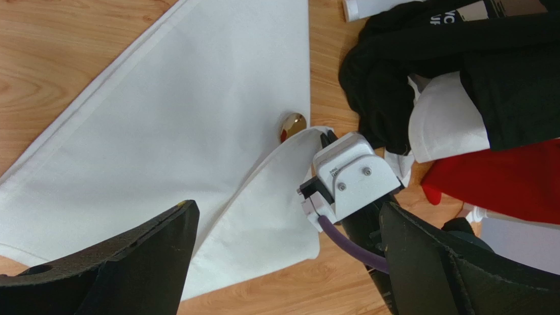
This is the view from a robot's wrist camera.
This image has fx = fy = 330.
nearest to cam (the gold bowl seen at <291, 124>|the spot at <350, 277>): the gold bowl seen at <291, 124>
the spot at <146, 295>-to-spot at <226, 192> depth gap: 27.4 centimetres
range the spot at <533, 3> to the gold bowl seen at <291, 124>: 31.2 centimetres
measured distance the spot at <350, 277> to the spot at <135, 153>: 37.8 centimetres
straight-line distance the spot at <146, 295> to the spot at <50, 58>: 25.4 centimetres
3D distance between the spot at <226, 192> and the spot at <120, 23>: 19.2 centimetres
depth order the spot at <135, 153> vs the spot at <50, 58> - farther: the spot at <135, 153>
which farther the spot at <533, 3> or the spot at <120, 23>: the spot at <533, 3>
